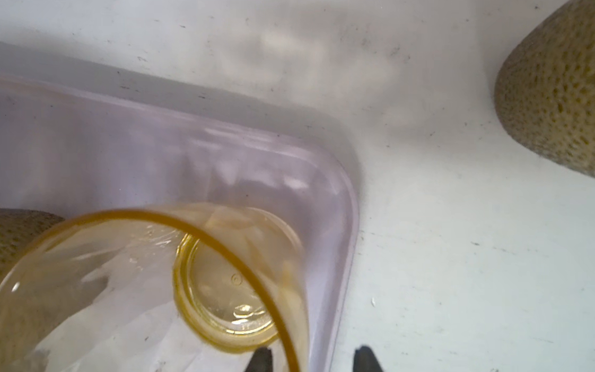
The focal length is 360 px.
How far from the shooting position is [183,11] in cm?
16.6

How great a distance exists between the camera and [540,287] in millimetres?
176

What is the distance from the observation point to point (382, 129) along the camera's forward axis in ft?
0.56

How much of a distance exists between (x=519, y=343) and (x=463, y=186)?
0.08m

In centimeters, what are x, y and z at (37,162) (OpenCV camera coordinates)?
(-12.3, -1.1, 17.6)

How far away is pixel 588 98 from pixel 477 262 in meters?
0.10

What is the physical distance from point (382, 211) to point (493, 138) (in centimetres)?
6.3

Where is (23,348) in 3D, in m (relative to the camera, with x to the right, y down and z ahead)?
(-0.072, 0.040, 0.101)

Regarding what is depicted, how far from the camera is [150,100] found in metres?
0.17

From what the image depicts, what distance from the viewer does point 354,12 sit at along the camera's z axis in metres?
0.16

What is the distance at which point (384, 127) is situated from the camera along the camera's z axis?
169 millimetres

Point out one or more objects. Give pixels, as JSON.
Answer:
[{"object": "yellow-amber glass", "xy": [136, 316]}]

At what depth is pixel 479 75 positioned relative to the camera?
0.16 meters

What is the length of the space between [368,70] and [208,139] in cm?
8.2

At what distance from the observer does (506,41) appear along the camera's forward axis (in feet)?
0.53
